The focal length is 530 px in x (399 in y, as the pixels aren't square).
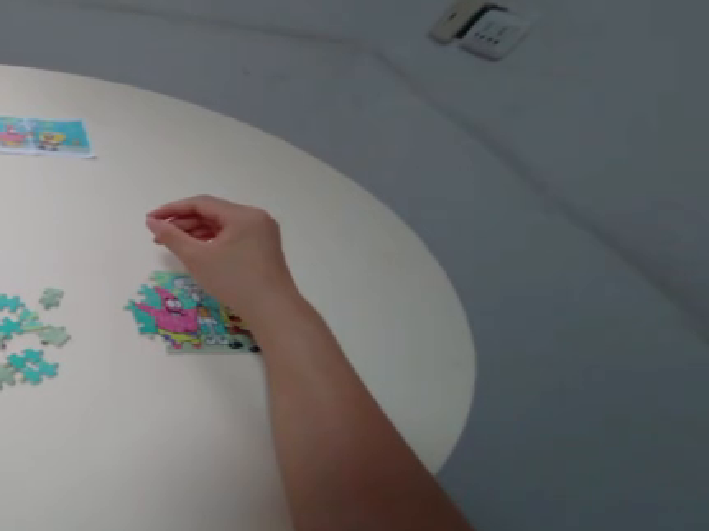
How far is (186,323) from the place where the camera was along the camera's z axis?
0.391 meters

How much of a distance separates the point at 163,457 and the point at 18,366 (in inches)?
4.21

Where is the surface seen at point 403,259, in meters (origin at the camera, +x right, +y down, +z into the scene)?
(0.039, -0.008, 0.591)

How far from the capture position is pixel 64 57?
3.588 ft

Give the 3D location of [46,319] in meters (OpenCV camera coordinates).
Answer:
(-0.182, 0.051, 0.324)

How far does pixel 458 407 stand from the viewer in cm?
46.4

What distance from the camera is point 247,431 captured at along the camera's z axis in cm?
33.9

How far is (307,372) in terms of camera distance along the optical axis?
0.330 meters

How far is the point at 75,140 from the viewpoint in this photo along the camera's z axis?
539 mm

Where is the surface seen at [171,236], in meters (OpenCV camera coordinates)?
(-0.101, -0.025, 0.349)

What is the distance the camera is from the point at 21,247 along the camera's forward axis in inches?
14.28

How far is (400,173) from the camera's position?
49.30 inches

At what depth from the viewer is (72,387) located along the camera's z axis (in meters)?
0.293
